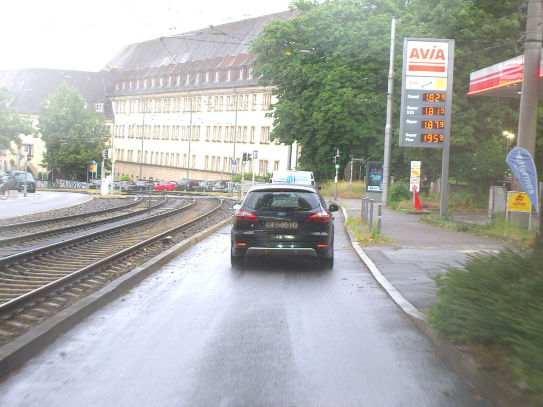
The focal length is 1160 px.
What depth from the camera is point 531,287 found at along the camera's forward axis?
8125 mm

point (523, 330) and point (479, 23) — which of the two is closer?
point (523, 330)

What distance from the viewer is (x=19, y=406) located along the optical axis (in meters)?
7.70

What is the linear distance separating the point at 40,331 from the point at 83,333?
76 centimetres

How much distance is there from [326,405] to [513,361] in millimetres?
1433

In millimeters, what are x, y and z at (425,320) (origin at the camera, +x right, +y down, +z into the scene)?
(1667, 1254, 12580)

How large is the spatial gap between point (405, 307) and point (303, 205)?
17.6ft

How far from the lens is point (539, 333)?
7244 mm

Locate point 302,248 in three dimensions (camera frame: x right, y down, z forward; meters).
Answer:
(0.52, 0.74, 19.19)

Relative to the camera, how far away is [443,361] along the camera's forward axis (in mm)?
9677

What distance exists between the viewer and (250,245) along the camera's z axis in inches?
753

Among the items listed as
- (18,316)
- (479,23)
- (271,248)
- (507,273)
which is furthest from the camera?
(479,23)

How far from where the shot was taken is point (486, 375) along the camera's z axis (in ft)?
27.4

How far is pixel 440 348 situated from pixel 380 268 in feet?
30.7

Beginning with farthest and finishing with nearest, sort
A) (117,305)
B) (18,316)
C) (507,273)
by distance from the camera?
(117,305) > (18,316) > (507,273)

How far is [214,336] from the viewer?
11174 millimetres

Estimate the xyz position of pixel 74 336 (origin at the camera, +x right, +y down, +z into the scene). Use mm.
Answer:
(-1870, 1257, 11050)

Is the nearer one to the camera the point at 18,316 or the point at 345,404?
the point at 345,404

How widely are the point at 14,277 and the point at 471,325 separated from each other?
1012cm

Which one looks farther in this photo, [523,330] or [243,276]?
[243,276]

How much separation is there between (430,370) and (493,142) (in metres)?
48.3

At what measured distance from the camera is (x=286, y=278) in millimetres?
19166

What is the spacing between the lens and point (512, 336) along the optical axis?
8.27m
